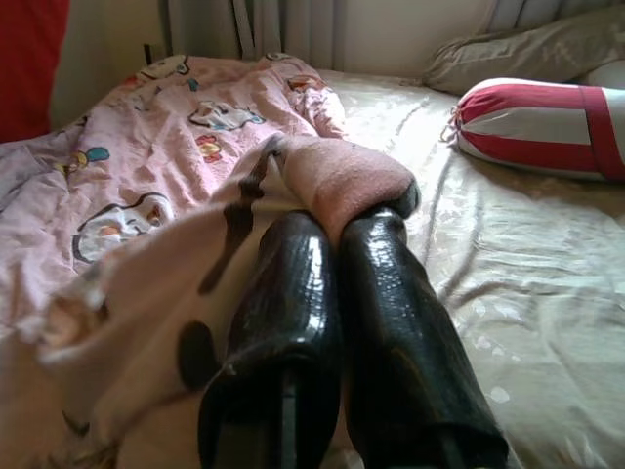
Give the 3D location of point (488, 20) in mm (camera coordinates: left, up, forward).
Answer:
(-646, 767, 1383)

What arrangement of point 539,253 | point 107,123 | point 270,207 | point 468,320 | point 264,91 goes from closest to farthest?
point 270,207 < point 468,320 < point 539,253 < point 107,123 < point 264,91

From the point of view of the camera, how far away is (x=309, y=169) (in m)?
0.096

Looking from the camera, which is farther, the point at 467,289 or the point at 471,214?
the point at 471,214

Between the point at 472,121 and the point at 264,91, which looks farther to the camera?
the point at 264,91

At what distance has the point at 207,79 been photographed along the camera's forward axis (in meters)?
1.211

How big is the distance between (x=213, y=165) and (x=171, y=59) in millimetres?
681

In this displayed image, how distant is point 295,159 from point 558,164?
99.6cm

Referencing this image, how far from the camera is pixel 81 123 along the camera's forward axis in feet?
2.856

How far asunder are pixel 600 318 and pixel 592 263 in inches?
5.72

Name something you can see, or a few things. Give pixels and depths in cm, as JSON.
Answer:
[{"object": "bed", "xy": [509, 293], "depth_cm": 61.1}]

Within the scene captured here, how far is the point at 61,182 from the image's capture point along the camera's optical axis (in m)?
0.717

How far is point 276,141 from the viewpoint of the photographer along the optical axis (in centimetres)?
13.0

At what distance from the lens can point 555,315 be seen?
58.1 cm

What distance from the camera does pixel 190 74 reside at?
1.222 m

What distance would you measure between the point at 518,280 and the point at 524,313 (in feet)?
0.230

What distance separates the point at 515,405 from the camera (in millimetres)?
463

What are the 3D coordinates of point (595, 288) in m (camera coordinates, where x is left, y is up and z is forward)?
(-0.467, -0.090, 0.629)
